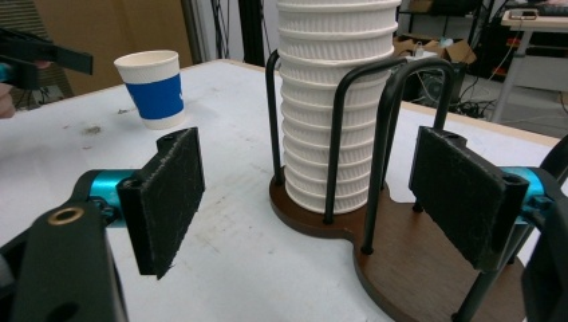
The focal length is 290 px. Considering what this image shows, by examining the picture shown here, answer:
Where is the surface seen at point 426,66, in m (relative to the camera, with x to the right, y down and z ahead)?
(0.079, -0.052, 0.161)

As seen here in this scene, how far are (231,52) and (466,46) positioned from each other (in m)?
1.980

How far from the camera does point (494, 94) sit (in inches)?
84.37

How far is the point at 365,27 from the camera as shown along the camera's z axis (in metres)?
0.163

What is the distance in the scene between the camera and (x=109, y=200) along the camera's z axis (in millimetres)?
80

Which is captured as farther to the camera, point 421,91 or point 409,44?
point 409,44

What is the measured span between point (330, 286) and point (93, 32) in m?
1.913

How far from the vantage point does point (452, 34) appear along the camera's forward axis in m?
2.664

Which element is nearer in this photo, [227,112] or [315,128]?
[315,128]

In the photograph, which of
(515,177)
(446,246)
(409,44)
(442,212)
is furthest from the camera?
(409,44)

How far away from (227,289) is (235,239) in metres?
0.043

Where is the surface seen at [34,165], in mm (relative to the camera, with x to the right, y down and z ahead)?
(-292, 6, 338)

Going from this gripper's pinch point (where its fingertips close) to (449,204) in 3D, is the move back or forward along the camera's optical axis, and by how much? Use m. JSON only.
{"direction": "back", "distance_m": 0.023}

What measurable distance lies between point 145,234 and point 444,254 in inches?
7.58

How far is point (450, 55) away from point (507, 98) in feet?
2.805

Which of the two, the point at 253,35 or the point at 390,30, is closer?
the point at 390,30

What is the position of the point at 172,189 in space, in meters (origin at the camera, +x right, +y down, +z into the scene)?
(-0.034, 0.009, 0.089)

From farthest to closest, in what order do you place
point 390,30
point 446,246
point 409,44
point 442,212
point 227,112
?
point 409,44 → point 227,112 → point 446,246 → point 390,30 → point 442,212

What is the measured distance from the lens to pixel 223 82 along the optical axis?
0.574 meters

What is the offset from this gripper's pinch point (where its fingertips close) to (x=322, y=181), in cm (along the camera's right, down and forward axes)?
(2.0, 0.9, 10.4)

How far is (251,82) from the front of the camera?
1.857 feet

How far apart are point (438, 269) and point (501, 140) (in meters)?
0.241

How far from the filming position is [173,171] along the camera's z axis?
90 mm

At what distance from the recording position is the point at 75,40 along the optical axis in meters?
1.548

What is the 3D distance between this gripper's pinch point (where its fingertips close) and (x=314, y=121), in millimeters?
89

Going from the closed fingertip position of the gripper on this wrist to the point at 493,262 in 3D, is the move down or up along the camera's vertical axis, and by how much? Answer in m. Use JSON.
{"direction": "down", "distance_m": 0.021}

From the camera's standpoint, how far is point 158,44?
1795 millimetres
